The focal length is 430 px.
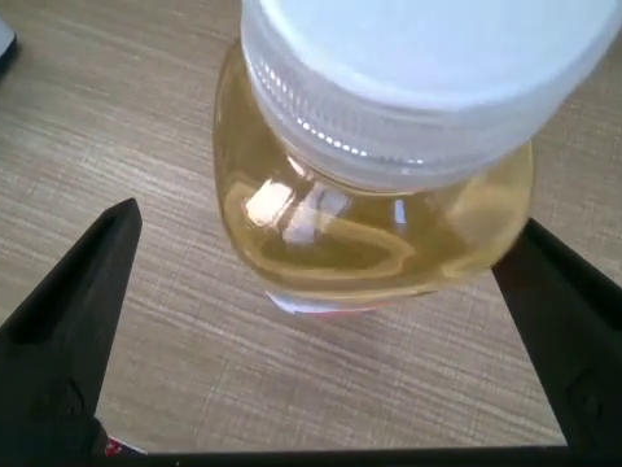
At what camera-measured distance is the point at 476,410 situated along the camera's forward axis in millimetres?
198

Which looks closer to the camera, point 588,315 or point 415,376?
point 588,315

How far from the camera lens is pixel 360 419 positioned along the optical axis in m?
0.194

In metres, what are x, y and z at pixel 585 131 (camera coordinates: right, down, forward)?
(0.144, -0.054, 0.238)

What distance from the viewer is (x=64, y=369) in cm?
6.9

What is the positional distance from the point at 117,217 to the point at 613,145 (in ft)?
0.818

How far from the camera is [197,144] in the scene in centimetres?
22.9

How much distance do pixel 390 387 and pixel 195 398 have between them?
9.0cm

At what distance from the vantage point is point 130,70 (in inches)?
9.53

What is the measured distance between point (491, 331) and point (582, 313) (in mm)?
134

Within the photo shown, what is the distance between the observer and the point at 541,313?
93 millimetres

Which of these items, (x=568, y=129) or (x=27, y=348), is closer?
(x=27, y=348)

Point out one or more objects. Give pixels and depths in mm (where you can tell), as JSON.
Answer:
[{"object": "white cap", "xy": [426, 53]}, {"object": "table", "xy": [51, 169], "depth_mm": 223}]

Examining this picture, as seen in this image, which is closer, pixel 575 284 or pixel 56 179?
pixel 575 284

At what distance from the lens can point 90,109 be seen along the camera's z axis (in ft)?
0.767

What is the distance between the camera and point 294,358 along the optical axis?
0.656 feet

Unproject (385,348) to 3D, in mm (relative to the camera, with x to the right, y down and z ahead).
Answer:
(34, 54, 203)

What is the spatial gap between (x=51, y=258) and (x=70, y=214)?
0.025m
